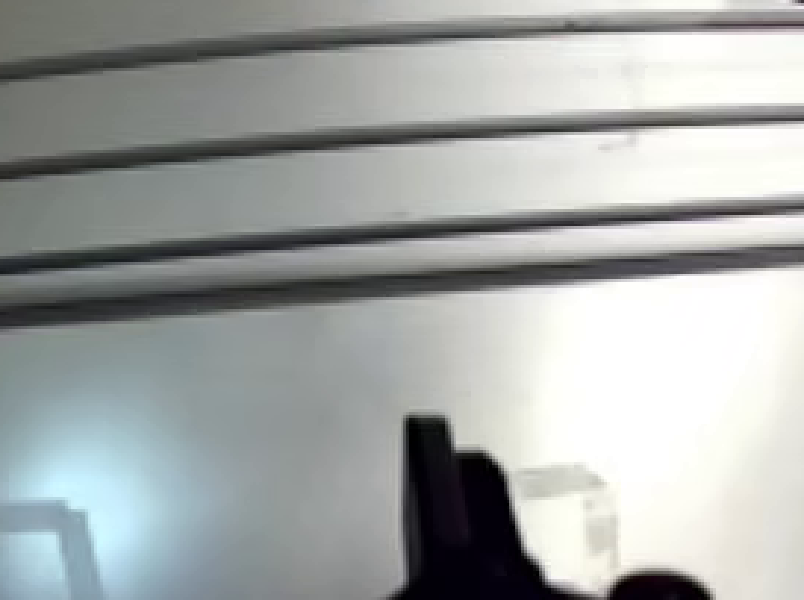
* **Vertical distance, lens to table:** 54.4 cm
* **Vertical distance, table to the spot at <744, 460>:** 0.0 cm
